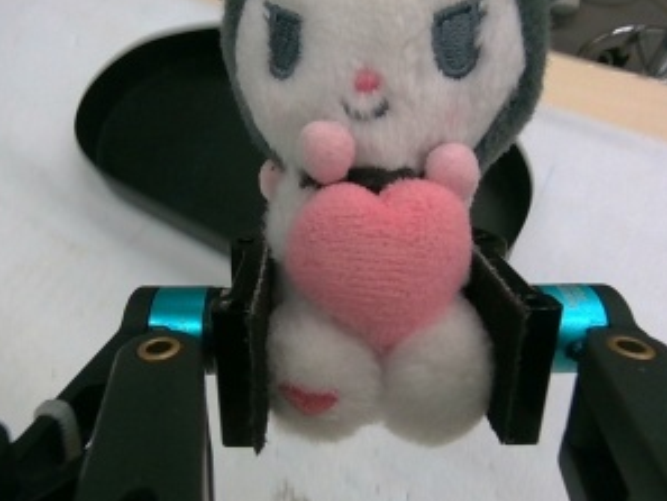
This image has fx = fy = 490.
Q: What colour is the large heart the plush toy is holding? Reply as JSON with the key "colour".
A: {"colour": "pink"}
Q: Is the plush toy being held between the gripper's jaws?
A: Yes, it is.
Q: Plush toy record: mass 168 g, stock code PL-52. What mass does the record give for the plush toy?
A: The record gives the plush toy's mass as 168 g.
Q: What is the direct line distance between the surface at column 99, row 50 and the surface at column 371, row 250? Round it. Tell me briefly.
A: ~16 in
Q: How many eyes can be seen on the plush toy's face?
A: Two eyes
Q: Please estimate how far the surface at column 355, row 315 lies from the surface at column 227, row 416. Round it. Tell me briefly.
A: Approximately 1 in.
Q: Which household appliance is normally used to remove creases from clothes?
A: An iron
